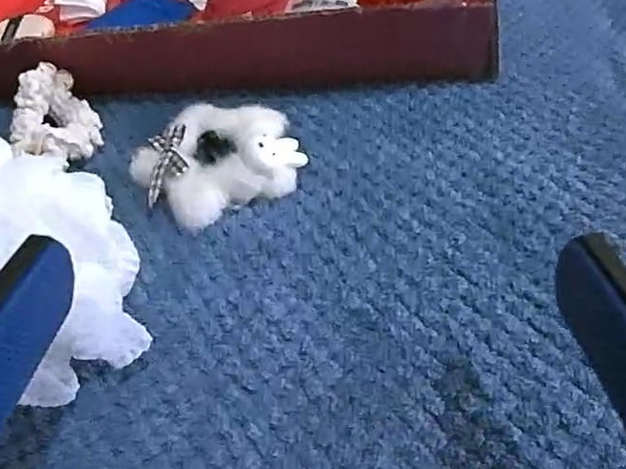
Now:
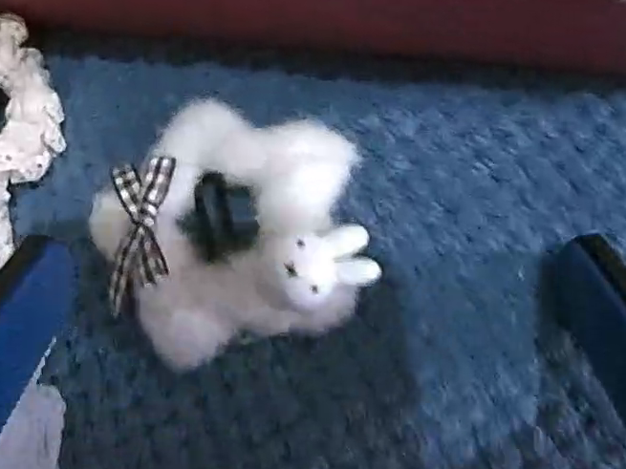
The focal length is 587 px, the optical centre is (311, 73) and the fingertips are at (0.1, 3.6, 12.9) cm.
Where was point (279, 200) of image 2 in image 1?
[247, 133]
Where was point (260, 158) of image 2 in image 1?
[234, 119]
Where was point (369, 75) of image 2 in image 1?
[288, 93]
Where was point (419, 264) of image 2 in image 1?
[328, 162]
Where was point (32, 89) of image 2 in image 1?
[81, 109]
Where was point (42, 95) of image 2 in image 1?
[89, 112]
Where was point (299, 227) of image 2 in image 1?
[261, 140]
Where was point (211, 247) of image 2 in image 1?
[211, 158]
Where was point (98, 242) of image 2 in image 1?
[137, 177]
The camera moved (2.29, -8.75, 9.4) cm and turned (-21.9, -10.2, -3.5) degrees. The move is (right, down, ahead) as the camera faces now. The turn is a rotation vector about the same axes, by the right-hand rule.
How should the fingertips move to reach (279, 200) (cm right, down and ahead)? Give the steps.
In image 1: (247, 133)
Lens distortion: small
With the camera's turn undone = (247, 133) rotated by (21.9, 10.2, 3.5) degrees = (356, -97)
Shift in y = -97 - 200 = -297 px
Pixels from centre = -97 - 73 = -170 px
Depth = (focal length · move down - pixels from centre · move ahead) / shift = (587 · (-8.75) - (-170) · 9.4) / (-297) = (-5136.25 - (-1598)) / (-297) = -3538.25 / (-297) = 11.9 cm
Right of the camera = (x - centre x) · depth / focal length = (279 - 311) · 11.9 / 587 = -0.6 cm
Down from the camera = (y - centre y) · depth / focal length = (200 - 73) · 11.9 / 587 = 2.6 cm
From the fingertips = (right, down, depth) - fingertips = (-0.6, 2.6, 11.9) - (0.1, 3.6, 12.9) = (-0.7, -1.0, -1.0) cm
Between the fingers? maybe
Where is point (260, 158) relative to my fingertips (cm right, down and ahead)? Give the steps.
In image 1: (234, 119)
Lens distortion: small
With the camera's turn undone = (234, 119) rotated by (21.9, 10.2, 3.5) degrees = (343, -113)
Shift in y = -113 - 158 = -271 px
Pixels from centre = -113 - 73 = -186 px
Depth = (focal length · move down - pixels from centre · move ahead) / shift = (587 · (-8.75) - (-186) · 9.4) / (-271) = (-5136.25 - (-1748.4)) / (-271) = -3387.85 / (-271) = 12.5 cm
Right of the camera = (x - centre x) · depth / focal length = (260 - 311) · 12.5 / 587 = -1.1 cm
Down from the camera = (y - centre y) · depth / focal length = (158 - 73) · 12.5 / 587 = 1.8 cm
From the fingertips = (right, down, depth) - fingertips = (-1.1, 1.8, 12.5) - (0.1, 3.6, 12.9) = (-1.2, -1.8, -0.4) cm
Between the fingers? no
